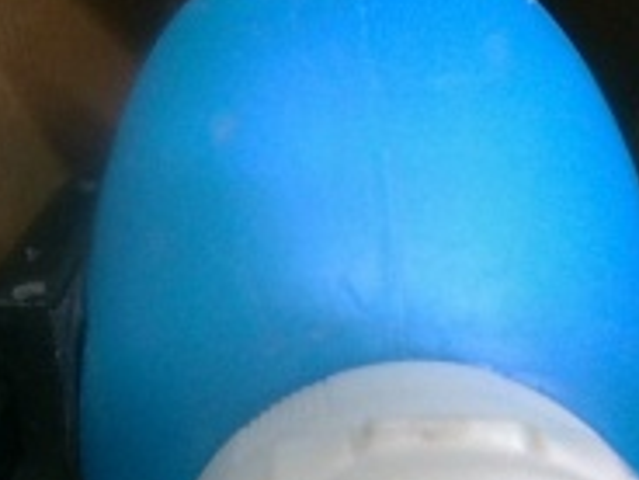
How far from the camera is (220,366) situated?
6.2cm

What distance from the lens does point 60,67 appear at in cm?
10.5

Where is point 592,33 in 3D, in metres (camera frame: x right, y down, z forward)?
(0.046, -0.035, 0.129)

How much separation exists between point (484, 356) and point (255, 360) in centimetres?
1.8

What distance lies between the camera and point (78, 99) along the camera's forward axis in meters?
0.105

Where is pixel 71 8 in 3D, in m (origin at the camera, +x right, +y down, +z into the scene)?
(-0.041, -0.038, 0.119)

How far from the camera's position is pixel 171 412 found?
0.063 meters

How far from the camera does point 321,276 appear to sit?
0.062 metres

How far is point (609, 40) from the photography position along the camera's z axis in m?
0.123

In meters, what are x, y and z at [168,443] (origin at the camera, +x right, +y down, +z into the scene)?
(-0.013, 0.017, 0.063)

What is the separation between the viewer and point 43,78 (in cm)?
10.4

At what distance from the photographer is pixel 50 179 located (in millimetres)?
91

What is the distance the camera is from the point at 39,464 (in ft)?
0.231
